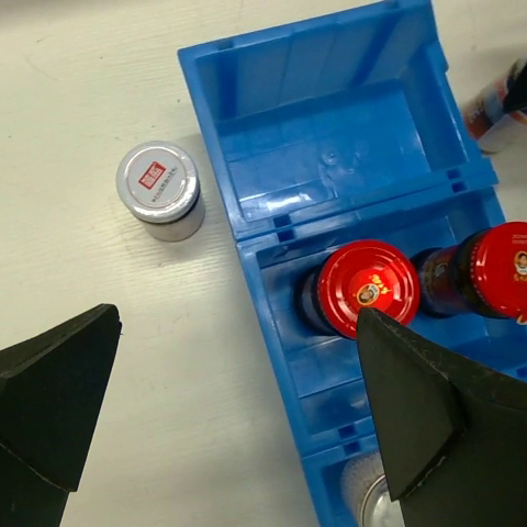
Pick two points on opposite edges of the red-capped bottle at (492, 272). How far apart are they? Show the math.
True span ≈ 6.0 cm
Opposite edges: (486, 230), (499, 318)
Apparent span = sqrt((499 - 486)^2 + (318 - 230)^2) = 89 px
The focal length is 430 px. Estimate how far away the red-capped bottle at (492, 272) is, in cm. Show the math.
Distance from the camera = focal length * true span / apparent span = 430 * 6.0 / 89 = 29.0 cm
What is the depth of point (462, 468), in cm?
7.4
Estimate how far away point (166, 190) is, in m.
0.323
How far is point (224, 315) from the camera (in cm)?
40.8
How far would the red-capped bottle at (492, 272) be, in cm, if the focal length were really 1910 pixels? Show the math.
Distance from the camera = focal length * true span / apparent span = 1910 * 6.0 / 89 = 128.8 cm
